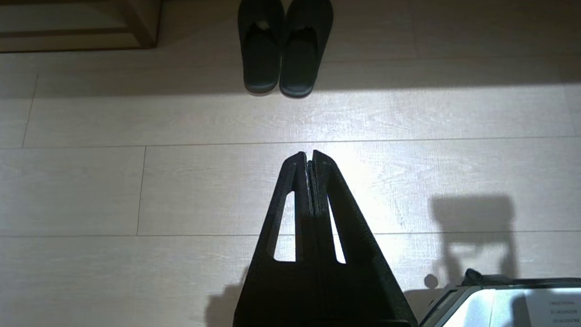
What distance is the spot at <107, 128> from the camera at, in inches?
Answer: 29.2
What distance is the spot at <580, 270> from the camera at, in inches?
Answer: 25.4
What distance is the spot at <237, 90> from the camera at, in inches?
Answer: 30.0
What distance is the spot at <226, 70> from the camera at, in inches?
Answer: 30.6
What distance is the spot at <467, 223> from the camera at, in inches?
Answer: 26.5
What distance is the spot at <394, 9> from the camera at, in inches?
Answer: 32.1
